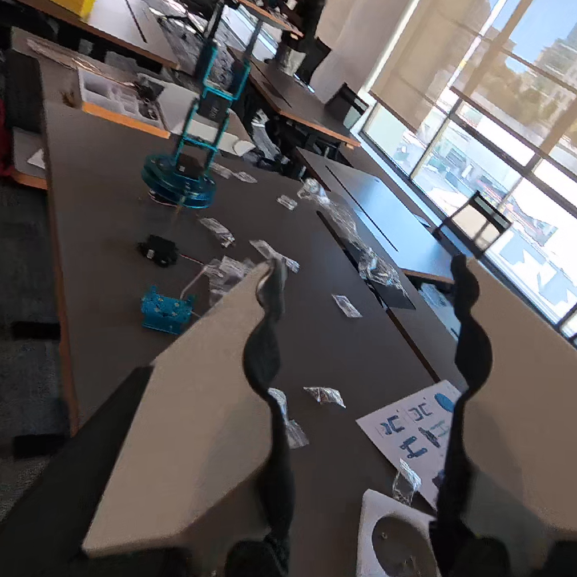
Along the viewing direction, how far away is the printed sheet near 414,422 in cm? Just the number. 69.7
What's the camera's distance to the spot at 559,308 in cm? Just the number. 355.4
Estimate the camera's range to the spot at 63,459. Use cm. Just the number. 8.0
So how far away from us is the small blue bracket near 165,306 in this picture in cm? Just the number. 64.0
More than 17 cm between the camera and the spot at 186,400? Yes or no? No
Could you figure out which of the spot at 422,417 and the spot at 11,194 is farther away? spot at 11,194
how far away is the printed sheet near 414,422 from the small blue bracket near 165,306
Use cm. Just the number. 40.6
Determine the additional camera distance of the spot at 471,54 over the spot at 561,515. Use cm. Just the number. 445.8
